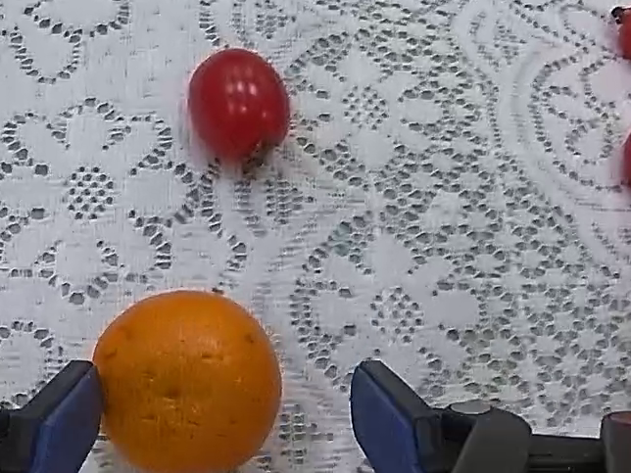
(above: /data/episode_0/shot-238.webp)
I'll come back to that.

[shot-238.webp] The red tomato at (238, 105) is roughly 3 centimetres across.
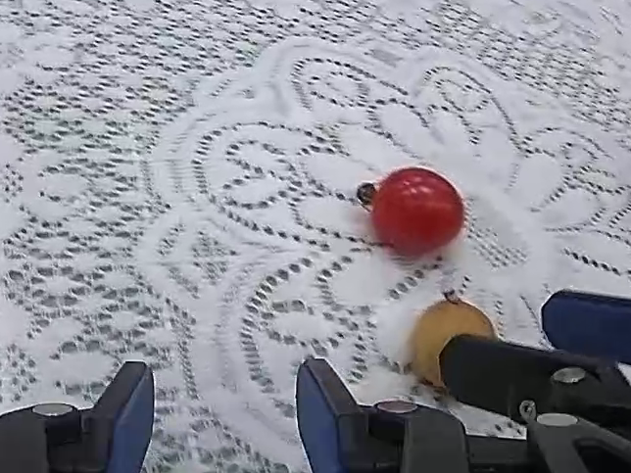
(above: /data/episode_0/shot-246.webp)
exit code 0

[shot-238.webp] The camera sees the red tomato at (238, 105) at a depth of 21 centimetres.
